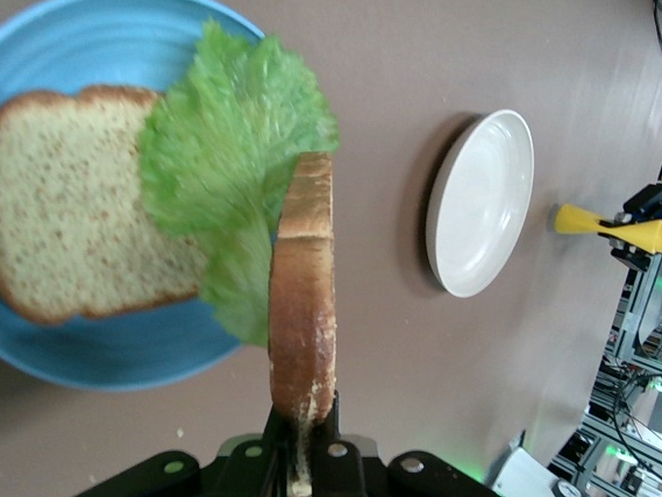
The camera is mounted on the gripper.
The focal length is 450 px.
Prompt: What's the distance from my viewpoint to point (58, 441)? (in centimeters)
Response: The camera is 24.4 cm from point (58, 441).

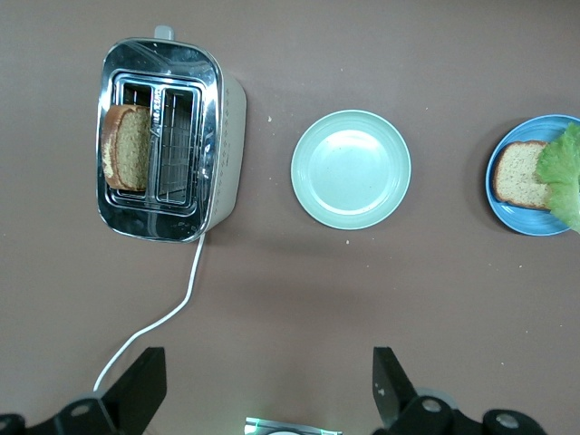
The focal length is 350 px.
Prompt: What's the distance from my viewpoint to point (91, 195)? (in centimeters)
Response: The camera is 63.8 cm from point (91, 195).

